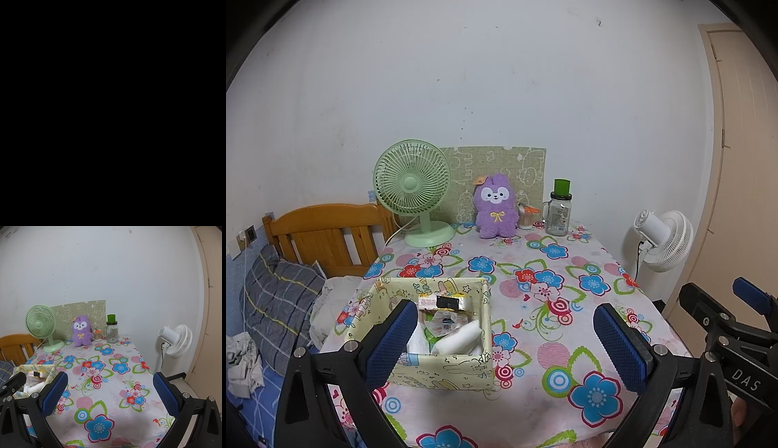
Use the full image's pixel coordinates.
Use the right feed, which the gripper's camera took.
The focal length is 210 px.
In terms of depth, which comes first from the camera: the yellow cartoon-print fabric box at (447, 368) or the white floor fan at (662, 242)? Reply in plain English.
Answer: That would be the yellow cartoon-print fabric box.
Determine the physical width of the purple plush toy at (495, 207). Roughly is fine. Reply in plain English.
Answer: Maybe 13 centimetres.
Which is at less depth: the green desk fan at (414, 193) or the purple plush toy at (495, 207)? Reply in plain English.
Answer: The green desk fan is closer to the camera.
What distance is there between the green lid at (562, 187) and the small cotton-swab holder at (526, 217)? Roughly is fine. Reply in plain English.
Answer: Roughly 16 centimetres in a straight line.
